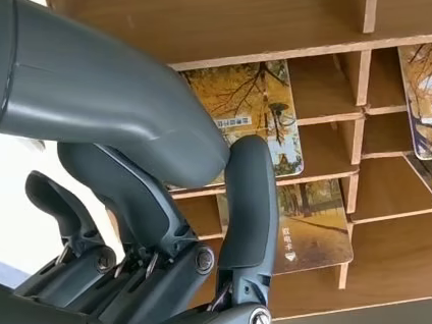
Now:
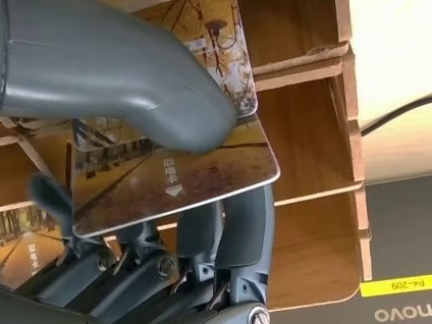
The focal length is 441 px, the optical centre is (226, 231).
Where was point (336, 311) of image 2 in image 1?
[414, 309]
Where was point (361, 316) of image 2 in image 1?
out of view
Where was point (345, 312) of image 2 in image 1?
[423, 310]
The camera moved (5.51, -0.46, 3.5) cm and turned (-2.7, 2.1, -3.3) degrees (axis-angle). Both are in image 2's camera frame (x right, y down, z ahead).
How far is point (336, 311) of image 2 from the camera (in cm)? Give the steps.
Same point in image 1: (414, 309)
Lens distortion: small
Corrected for the turn = (414, 309) rotated by (2.7, -2.1, 3.3) degrees = (390, 297)
Parallax in x = 390 - 336 = 54 px
Pixels from centre = 390 - 226 = 164 px
Depth = (focal length · move right - pixels from centre · move ahead) / parallax = (441 · 5.51 - 164 · 3.5) / 54 = (2429.91 - 574) / 54 = 1855.91 / 54 = 34.4 cm
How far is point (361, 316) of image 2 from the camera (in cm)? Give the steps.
Same point in image 1: out of view, so can't triangulate
Depth ≈ 33.1 cm
